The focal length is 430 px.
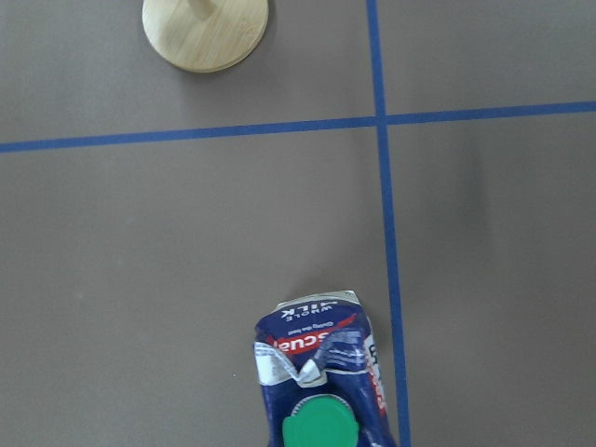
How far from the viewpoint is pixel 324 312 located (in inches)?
10.36

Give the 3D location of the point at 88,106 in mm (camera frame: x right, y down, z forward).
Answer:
(-215, -123, 444)

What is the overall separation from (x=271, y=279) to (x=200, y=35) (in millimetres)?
251

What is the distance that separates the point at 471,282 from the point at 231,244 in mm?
228

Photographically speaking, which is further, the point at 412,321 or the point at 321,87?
the point at 321,87

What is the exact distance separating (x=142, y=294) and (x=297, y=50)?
285mm

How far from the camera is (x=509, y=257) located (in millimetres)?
399

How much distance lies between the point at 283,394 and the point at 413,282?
0.227 m

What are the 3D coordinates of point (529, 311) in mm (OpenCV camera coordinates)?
(210, 78, 393)

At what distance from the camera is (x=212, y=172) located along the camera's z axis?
1.402 feet

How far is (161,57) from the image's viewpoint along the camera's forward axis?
443 mm

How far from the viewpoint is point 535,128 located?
40.9cm

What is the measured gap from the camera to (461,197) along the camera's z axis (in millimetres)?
408

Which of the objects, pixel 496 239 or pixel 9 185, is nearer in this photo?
pixel 496 239

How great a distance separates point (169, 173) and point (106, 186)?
66mm

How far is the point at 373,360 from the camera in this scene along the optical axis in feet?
0.872

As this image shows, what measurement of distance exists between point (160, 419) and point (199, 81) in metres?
0.331

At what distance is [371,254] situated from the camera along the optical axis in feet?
1.340

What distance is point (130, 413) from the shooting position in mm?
410

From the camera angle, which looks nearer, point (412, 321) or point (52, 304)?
point (412, 321)

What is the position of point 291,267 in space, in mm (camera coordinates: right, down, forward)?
(-6, 40, 412)
